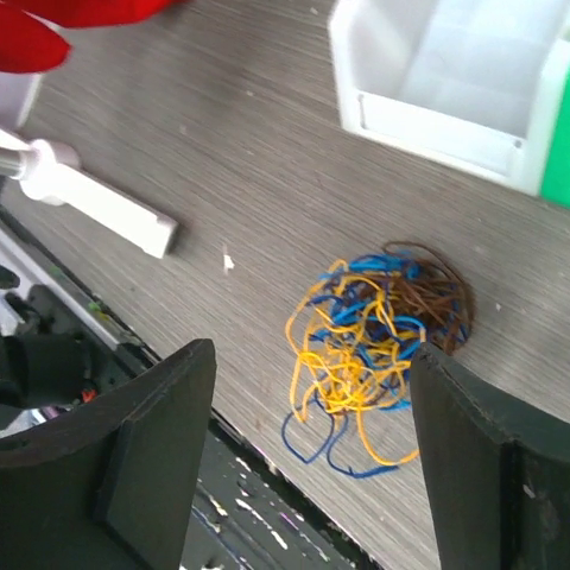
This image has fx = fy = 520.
### need to line the fingers up with the white bin at pixel (453,65), which way, left or right?
right

### What's the range from the camera to the white bin at pixel (453,65)? I need it in millimeters.
~304 mm

